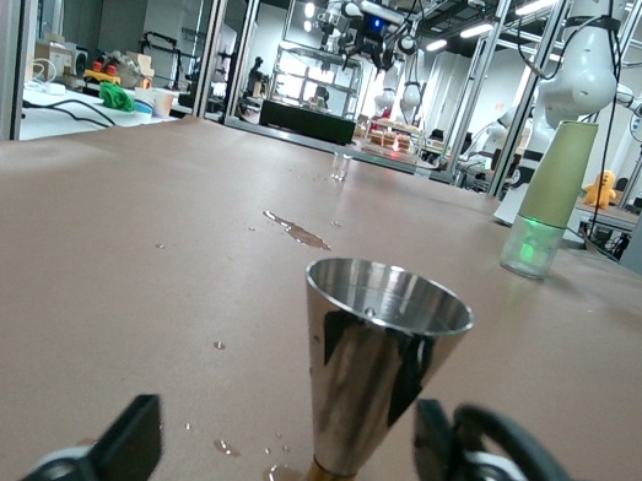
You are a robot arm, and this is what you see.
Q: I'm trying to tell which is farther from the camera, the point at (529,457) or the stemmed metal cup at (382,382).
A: stemmed metal cup at (382,382)
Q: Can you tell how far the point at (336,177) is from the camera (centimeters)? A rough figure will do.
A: 120
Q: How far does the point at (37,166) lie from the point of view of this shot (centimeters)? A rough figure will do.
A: 60
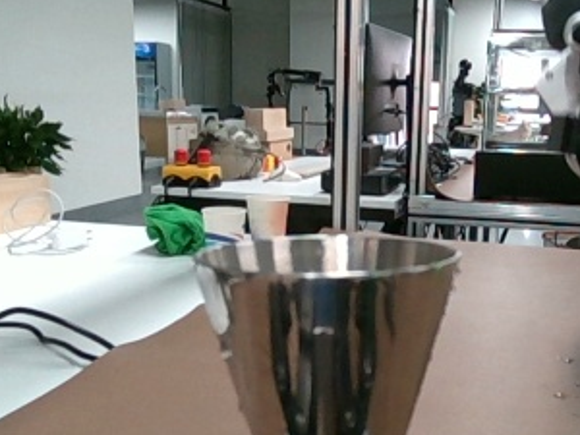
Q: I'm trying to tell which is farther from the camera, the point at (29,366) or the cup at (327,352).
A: point at (29,366)
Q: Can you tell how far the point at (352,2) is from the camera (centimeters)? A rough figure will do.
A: 127
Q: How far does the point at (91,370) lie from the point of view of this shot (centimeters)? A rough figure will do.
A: 68
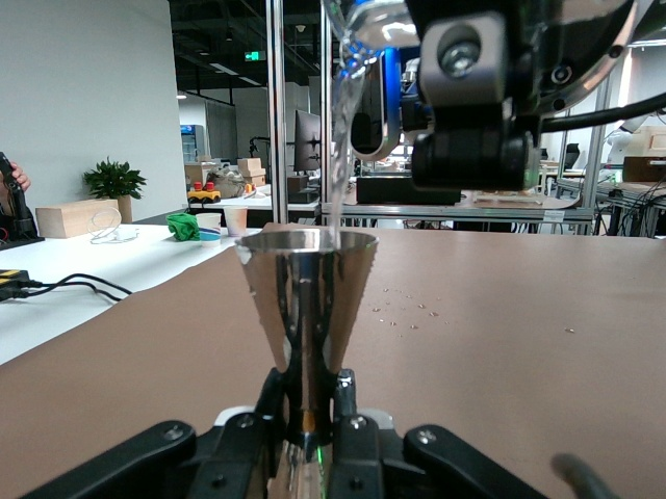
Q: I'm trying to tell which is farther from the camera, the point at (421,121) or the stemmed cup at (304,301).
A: point at (421,121)
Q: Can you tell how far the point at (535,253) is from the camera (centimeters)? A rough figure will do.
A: 96
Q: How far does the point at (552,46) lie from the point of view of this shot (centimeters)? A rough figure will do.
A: 18
